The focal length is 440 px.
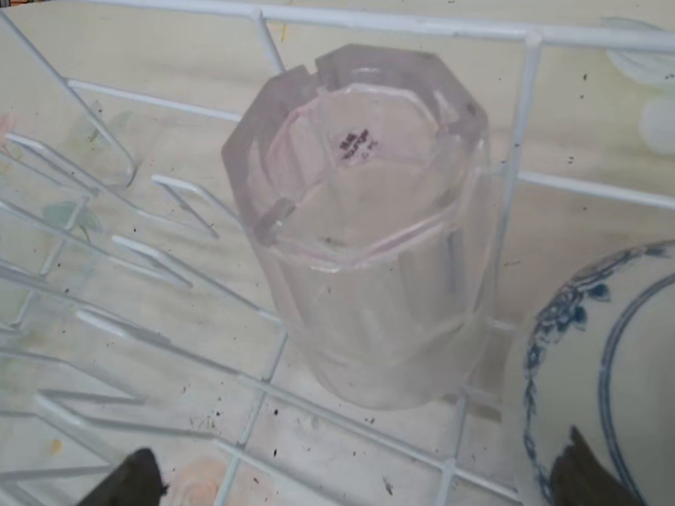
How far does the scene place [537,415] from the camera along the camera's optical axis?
128mm

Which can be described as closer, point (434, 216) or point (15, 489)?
point (434, 216)

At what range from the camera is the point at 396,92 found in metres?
0.110

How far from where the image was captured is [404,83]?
110 millimetres

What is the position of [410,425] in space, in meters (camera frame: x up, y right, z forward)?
(-0.068, 0.031, 0.188)

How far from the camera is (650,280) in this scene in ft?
0.378

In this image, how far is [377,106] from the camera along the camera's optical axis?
110 millimetres

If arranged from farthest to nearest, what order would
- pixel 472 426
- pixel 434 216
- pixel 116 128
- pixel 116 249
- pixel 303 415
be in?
pixel 116 128 → pixel 116 249 → pixel 303 415 → pixel 472 426 → pixel 434 216

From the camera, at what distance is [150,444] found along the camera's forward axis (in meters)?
0.220

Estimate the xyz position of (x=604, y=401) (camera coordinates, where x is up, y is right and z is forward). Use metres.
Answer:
(-0.036, 0.069, 0.111)

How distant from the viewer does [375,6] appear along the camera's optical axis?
0.272 metres

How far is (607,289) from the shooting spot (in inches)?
4.81

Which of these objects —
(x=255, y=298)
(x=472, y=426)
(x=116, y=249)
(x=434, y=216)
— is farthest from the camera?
(x=116, y=249)

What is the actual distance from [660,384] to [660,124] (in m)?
0.149

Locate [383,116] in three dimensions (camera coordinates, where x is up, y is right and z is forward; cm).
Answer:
(3.3, 1.2, 10.9)

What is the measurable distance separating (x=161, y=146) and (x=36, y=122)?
0.396ft

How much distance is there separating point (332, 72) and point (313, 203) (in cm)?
3.8

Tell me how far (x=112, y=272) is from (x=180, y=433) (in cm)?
10.1

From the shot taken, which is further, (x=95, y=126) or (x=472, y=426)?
(x=95, y=126)

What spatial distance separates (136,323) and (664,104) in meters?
0.290

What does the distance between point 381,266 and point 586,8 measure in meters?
0.223

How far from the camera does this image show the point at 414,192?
0.328ft

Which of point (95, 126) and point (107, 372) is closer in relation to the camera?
point (107, 372)
